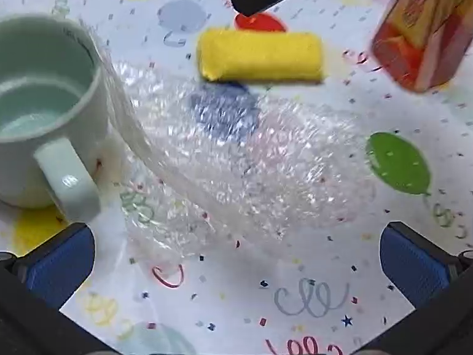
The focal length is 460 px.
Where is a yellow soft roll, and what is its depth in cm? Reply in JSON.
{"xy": [227, 53], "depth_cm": 30.1}
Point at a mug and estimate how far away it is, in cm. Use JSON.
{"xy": [19, 92], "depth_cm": 23.4}
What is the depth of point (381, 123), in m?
0.308
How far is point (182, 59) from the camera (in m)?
0.320
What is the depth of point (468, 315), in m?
0.067
